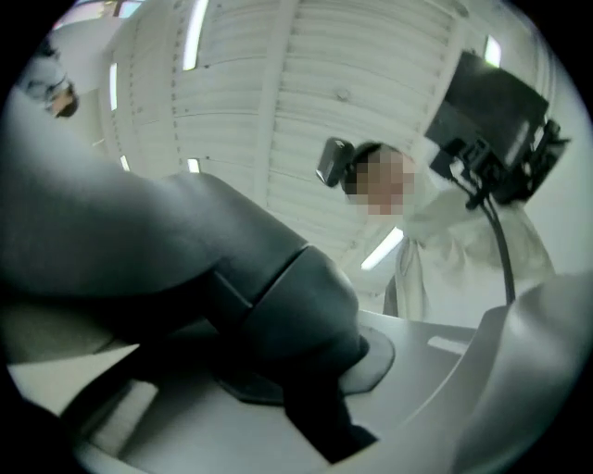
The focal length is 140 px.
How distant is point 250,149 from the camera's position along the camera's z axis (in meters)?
1.635

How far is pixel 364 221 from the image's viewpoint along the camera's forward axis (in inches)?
75.39

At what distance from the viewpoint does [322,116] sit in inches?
46.76

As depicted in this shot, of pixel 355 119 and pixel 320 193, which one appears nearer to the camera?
pixel 355 119

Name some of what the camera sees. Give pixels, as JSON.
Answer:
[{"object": "ribbed white ceiling", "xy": [278, 93]}]

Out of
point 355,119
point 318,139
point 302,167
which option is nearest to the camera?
point 355,119

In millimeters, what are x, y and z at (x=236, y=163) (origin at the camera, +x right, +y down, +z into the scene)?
(-855, -1033, 1811)

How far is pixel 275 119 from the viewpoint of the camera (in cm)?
132.7

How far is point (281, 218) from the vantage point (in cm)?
232.6

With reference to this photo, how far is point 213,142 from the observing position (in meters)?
1.651

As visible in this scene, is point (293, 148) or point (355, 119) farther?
point (293, 148)

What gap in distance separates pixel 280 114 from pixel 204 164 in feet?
4.977

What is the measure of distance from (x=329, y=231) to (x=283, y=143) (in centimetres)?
145.4

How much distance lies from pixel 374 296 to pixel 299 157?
3475 millimetres

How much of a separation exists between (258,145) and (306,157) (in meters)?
0.577

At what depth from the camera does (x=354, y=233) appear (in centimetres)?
211.4

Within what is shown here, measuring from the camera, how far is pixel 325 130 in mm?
1289

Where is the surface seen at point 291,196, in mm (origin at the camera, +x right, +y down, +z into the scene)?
(-64, -552, 1992)
